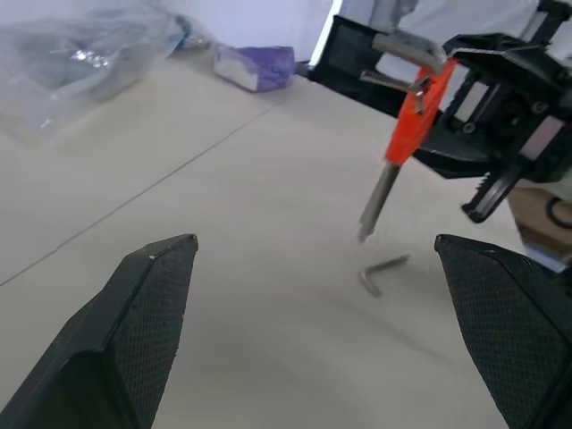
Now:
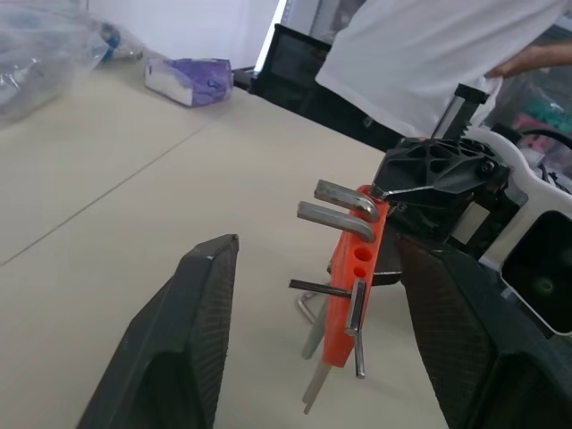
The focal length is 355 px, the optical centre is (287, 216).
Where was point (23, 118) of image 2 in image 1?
[111, 98]
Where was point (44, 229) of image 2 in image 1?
[131, 192]
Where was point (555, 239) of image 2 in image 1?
out of view
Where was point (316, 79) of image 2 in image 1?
[377, 67]
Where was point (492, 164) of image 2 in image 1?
moved
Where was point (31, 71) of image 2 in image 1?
[121, 55]
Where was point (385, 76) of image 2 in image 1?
hidden
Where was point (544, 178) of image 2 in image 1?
out of view
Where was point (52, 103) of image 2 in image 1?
[134, 86]
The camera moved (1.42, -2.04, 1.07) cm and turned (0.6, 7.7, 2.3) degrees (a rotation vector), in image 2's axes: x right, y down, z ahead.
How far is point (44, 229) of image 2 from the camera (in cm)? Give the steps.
Same point in image 1: (131, 192)
Lens distortion: small
Corrected for the turn = (131, 192) rotated by (-0.6, -7.7, -2.3) degrees = (69, 202)
Parallax in y = 202 − 229 = -27 px
Pixels from centre = 202 − 216 = -14 px
Depth = (focal length × move down − pixels from centre × move ahead) / parallax = (355 × (-2.04) − (-14) × 1.07) / (-27) = (-724.2 − (-14.98)) / (-27) = -709.22 / (-27) = 26.3 cm
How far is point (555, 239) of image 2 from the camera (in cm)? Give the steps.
Same point in image 1: out of view, so can't triangulate
Estimated depth ≈ 14.4 cm
